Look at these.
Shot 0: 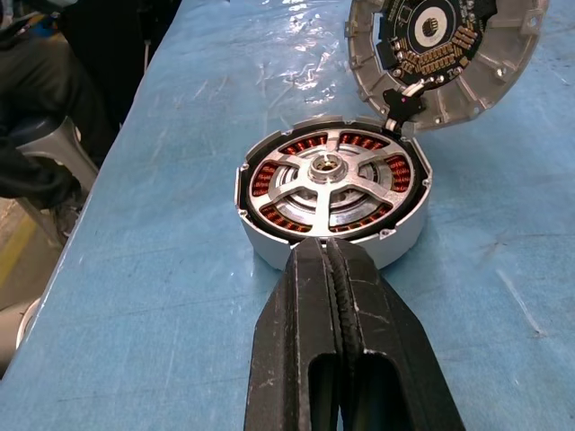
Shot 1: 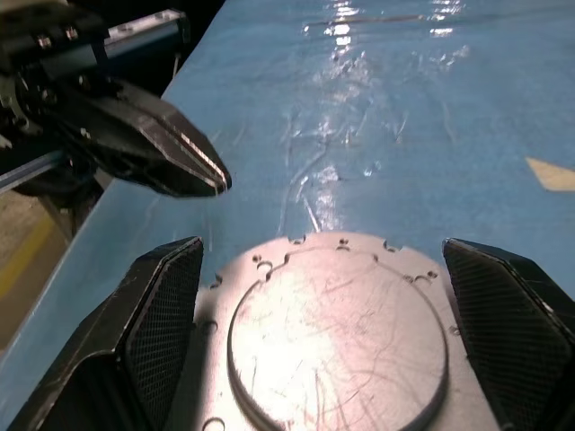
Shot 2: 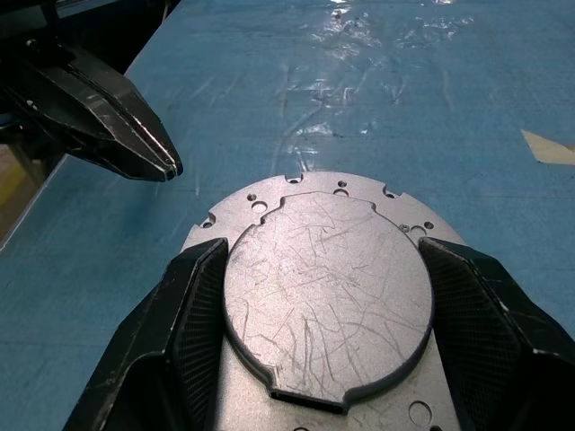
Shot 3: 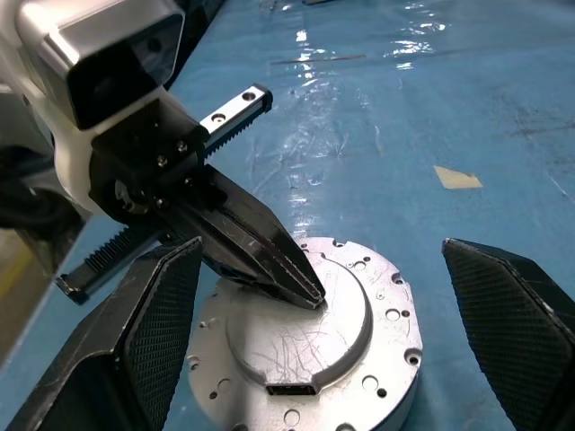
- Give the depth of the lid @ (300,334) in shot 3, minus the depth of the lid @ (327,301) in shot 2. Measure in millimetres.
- 42mm
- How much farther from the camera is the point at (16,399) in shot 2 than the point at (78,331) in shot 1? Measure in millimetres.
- 61mm
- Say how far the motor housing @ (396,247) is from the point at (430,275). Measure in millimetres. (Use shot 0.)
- 32mm
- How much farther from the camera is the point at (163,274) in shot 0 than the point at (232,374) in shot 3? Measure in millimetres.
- 65mm
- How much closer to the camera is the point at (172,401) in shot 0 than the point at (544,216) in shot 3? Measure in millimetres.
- 67mm
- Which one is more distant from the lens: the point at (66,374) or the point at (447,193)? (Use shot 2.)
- the point at (447,193)
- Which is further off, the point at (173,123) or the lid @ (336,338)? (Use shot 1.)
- the point at (173,123)
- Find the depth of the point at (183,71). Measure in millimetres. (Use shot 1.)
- 376mm
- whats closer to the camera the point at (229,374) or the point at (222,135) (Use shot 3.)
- the point at (229,374)
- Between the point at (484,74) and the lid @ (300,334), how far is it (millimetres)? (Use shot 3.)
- 371mm
